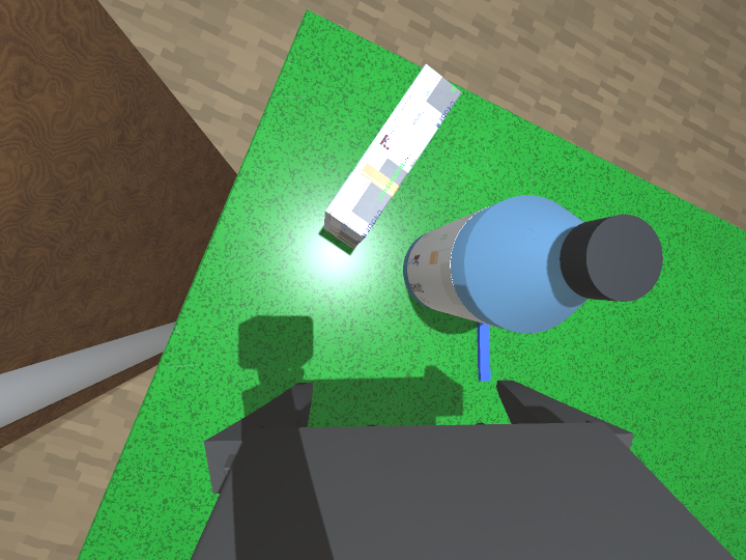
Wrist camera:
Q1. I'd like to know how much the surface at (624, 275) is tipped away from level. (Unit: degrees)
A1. 0

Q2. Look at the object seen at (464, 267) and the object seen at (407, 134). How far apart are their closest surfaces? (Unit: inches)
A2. 1.5

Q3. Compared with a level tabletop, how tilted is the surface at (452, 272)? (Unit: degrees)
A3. 90

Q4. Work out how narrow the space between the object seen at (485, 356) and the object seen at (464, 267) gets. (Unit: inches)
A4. 0.2

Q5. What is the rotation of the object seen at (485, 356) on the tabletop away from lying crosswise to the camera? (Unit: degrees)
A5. 89

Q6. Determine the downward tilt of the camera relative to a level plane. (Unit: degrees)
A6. 81

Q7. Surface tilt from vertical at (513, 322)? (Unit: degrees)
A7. 31

